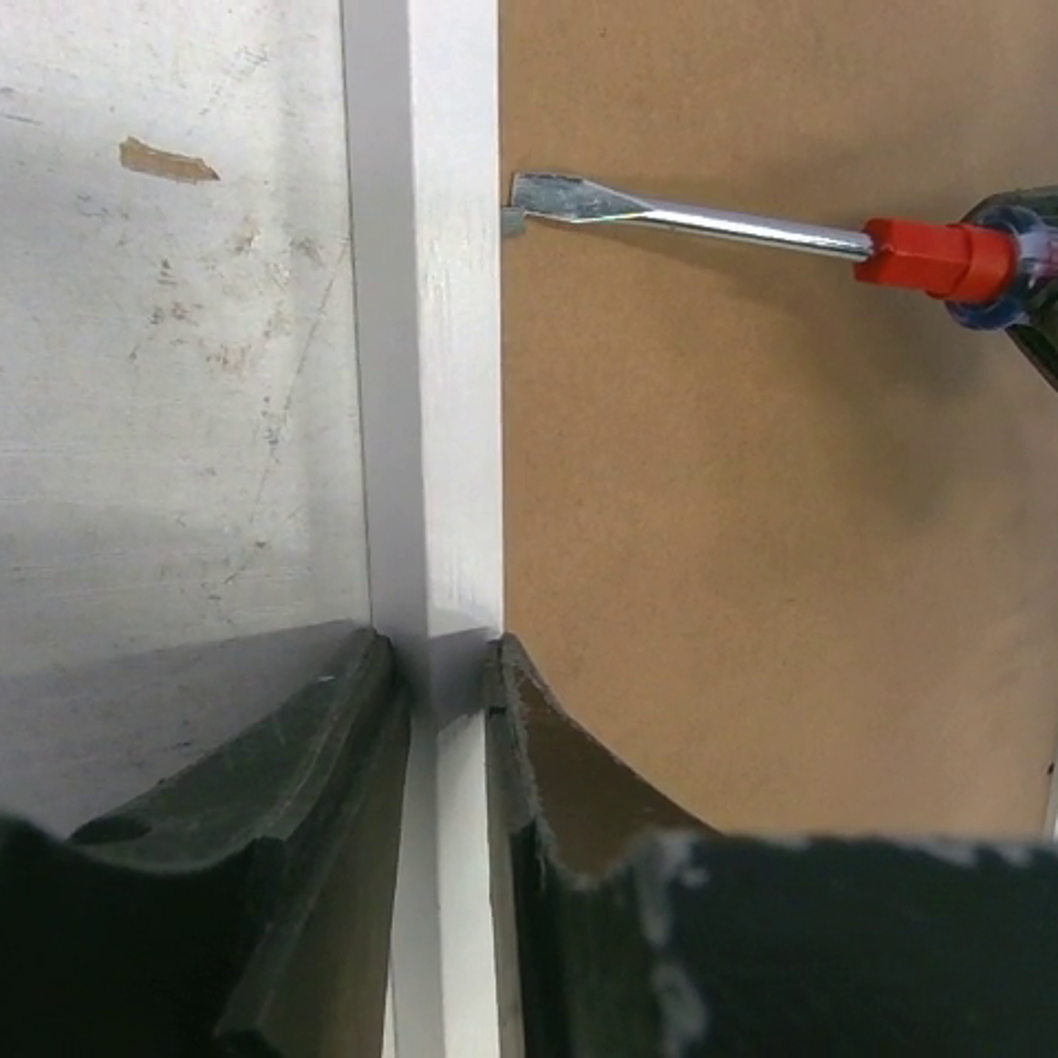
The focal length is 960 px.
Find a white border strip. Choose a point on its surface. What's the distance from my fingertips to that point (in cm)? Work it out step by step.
Where the fingertips would meet: pixel (435, 649), depth ~ 14.9 cm
White border strip: pixel (444, 391), depth ~ 14.0 cm
Forward = object depth - fingertip depth = 14.0 - 14.9 = -0.9 cm
Right of the fingertips ~ 0.2 cm
Down from the fingertips ~ -3.9 cm
Straight-line distance = sqrt(forward**2 + right**2 + down**2) = sqrt((-0.9)**2 + 0.2**2 + (-3.9)**2) = 4.0 cm
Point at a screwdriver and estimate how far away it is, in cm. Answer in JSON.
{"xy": [977, 263], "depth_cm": 16.9}
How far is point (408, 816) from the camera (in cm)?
15.9
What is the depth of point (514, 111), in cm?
14.4
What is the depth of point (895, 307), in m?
0.23
